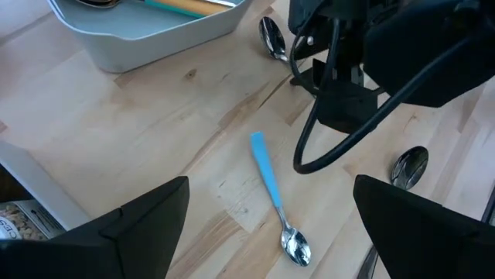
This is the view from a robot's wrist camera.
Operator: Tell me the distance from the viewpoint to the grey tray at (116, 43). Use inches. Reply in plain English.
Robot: It's about 8.4 in away.
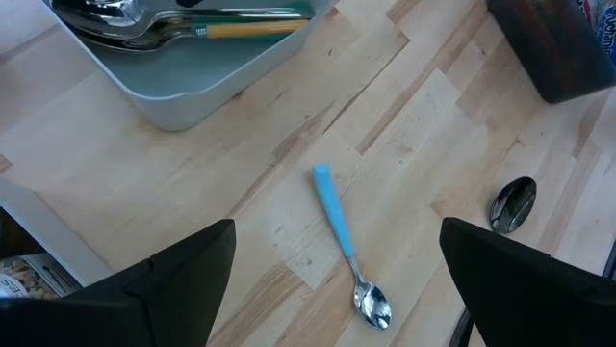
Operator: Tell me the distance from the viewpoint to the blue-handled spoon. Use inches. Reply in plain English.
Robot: It's about 10.9 in away.
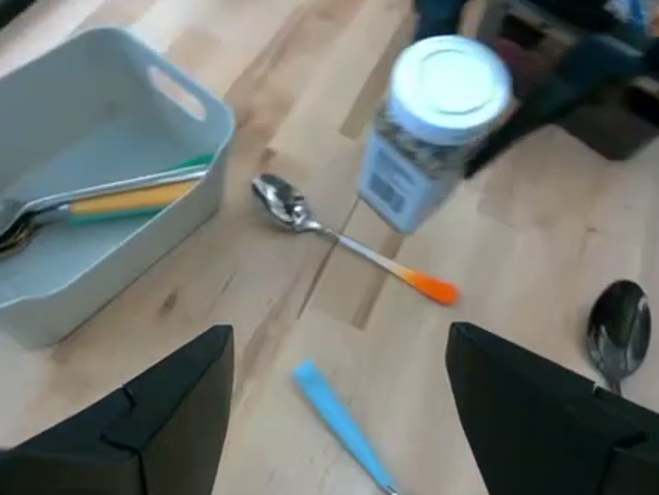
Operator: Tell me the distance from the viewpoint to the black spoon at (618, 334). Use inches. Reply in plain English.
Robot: It's about 13.3 in away.
